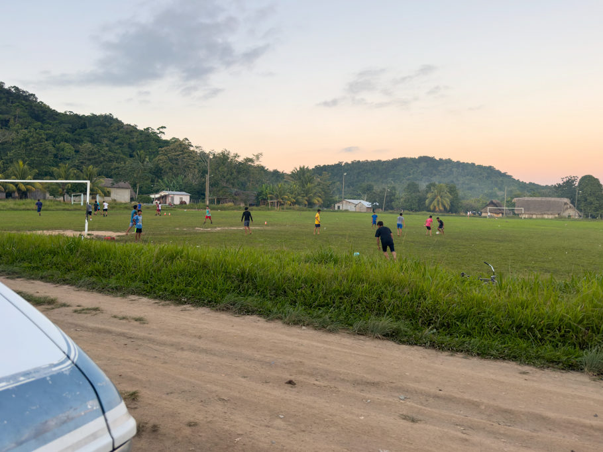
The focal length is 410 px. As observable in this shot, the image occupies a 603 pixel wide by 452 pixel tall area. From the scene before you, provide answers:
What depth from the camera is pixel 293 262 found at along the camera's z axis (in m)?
8.16

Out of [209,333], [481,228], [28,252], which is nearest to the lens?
[209,333]

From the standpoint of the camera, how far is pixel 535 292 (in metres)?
6.17

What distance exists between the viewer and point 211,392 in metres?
3.57

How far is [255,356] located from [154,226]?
25.7 metres

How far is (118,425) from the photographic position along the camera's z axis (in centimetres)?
139

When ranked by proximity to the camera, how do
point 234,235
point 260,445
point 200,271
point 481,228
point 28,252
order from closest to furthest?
1. point 260,445
2. point 200,271
3. point 28,252
4. point 234,235
5. point 481,228

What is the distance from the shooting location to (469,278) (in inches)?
287

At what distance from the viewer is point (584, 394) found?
12.9ft

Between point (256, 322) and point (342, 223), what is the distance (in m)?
37.0

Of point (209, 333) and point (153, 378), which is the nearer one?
point (153, 378)

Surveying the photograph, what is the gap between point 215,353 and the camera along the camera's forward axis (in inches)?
179

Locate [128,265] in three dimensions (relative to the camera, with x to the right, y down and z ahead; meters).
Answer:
(-3.50, 0.80, 8.33)

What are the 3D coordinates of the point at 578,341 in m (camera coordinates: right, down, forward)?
(3.45, 1.44, 5.13)

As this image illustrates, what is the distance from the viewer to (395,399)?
3605 millimetres

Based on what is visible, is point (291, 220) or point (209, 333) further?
point (291, 220)

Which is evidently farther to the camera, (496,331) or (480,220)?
(480,220)

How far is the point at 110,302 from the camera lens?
22.0 feet

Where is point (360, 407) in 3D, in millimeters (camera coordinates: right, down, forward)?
(490, 1505, 3408)

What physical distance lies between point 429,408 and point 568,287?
209 inches

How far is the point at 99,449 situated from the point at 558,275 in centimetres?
1392

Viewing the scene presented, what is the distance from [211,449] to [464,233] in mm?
30768

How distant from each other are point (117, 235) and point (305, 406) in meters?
19.8
